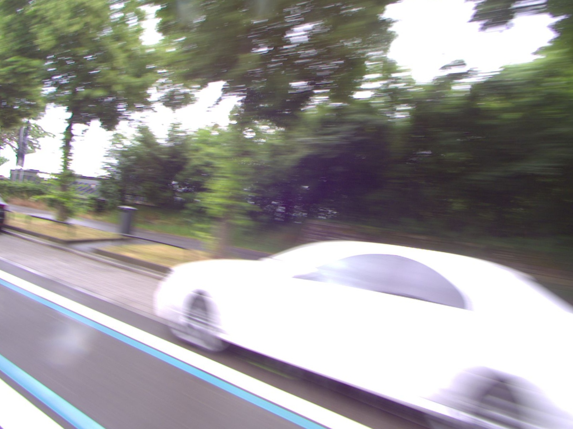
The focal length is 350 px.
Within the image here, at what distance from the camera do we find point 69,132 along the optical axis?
12.6 meters

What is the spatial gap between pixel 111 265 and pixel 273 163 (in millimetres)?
8114

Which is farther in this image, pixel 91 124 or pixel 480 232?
pixel 91 124

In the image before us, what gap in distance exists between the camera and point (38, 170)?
28.8 meters

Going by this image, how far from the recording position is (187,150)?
65.2 feet

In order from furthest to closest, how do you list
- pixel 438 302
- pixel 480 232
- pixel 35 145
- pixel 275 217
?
pixel 35 145, pixel 275 217, pixel 480 232, pixel 438 302

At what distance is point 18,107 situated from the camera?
1674cm

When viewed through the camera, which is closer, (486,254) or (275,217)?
(486,254)

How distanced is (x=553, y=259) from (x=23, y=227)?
54.5ft

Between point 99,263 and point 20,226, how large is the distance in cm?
571

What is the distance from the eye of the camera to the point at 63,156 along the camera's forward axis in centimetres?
1248

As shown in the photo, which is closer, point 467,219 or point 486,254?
point 486,254

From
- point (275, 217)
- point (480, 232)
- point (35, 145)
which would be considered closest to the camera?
point (480, 232)

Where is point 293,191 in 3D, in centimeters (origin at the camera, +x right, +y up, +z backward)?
(36, 112, -1776)

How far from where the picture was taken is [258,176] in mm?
17936

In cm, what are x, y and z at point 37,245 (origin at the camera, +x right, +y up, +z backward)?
(-729, -88, -1009)

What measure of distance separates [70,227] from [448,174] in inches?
549

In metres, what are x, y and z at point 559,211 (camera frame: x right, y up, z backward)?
(8.44, 0.07, -11.19)

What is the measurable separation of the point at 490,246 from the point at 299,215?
11358 mm

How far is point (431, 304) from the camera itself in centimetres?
436

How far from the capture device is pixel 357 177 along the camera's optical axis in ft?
48.4

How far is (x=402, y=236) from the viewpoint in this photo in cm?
1192

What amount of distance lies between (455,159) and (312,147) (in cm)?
415
